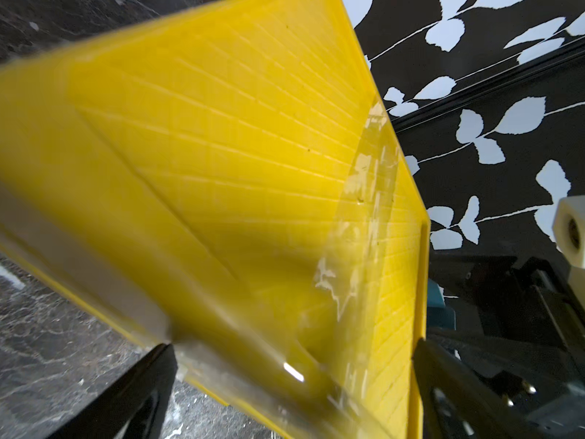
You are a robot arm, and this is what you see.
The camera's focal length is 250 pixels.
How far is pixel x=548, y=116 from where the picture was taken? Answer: 57.4 centimeters
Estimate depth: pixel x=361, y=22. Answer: 46.2 centimeters
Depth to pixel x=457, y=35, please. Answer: 50.1 centimeters
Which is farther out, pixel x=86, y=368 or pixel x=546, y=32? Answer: pixel x=546, y=32
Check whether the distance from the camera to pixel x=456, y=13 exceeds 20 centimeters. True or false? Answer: true
